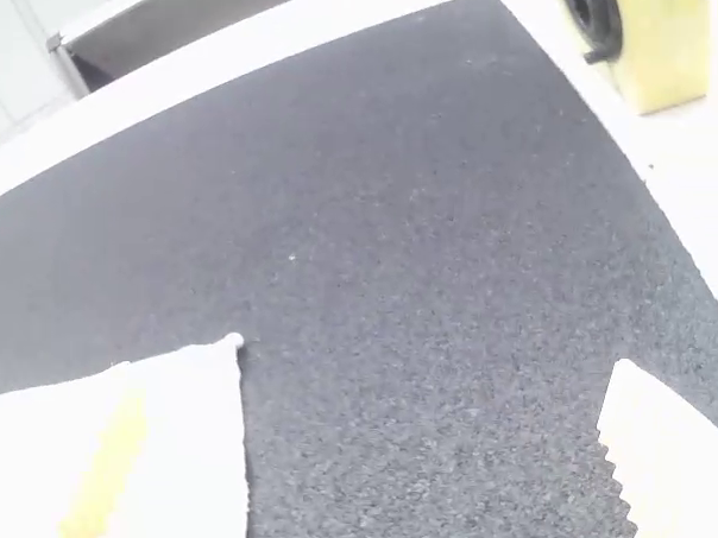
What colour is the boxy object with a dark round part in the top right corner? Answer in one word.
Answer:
Yellow
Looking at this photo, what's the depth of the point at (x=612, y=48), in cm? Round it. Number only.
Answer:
47
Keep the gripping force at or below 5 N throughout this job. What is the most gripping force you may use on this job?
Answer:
You may use at most 5 N.
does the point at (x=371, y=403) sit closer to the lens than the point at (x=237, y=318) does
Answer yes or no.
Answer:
Yes.
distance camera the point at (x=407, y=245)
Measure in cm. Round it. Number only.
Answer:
44
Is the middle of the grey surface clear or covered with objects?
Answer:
The middle of the grey surface is clear.
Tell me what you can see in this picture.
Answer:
A speckled grey surface with pale edging, a white cloth-like item with a yellow patch at the lower left, a white serrated gripper finger at the lower right, and a yellow object with a black round part at the top right.
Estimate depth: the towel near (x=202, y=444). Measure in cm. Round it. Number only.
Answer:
38
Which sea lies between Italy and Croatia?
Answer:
The Adriatic Sea
